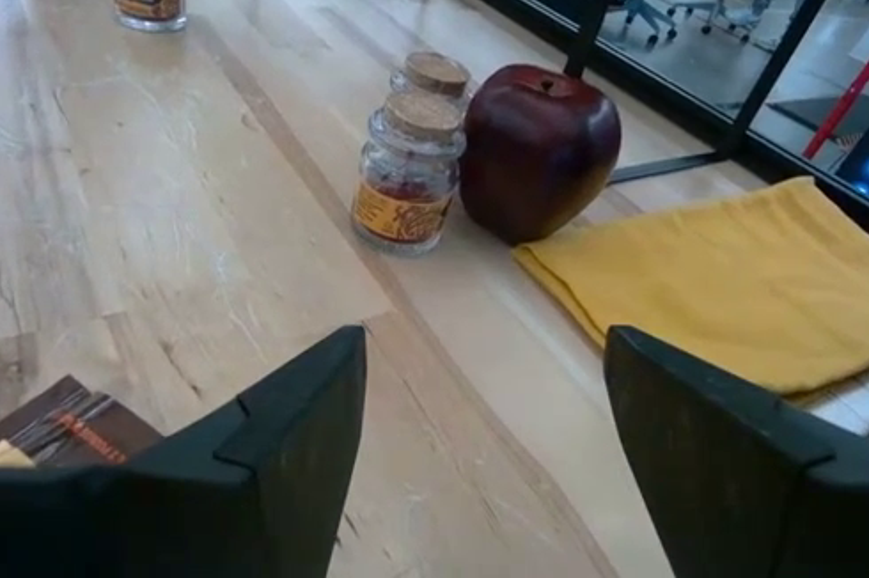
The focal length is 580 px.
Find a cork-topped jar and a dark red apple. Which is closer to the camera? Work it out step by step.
Cork-topped jar: at (430, 73), depth ≈ 25.2 cm
Dark red apple: at (543, 123), depth ≈ 22.5 cm
Compare the depths: 22.5 < 25.2
Closer to the camera: dark red apple
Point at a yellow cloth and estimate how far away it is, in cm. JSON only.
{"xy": [749, 275], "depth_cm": 28.7}
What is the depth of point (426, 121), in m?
0.216
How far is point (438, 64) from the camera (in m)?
0.261
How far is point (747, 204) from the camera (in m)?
0.342
